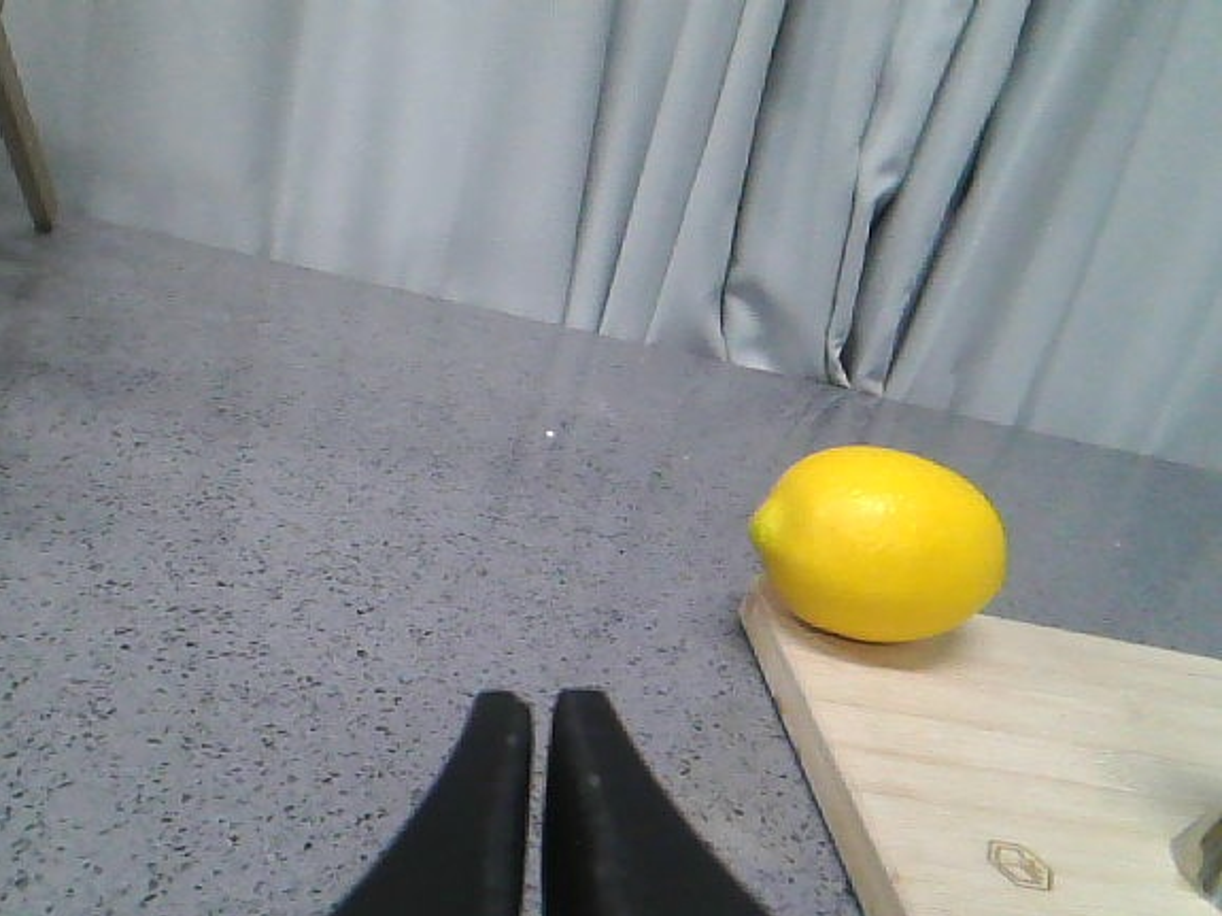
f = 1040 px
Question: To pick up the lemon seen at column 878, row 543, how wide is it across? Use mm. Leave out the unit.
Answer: 80

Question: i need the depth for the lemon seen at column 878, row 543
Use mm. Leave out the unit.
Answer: 327

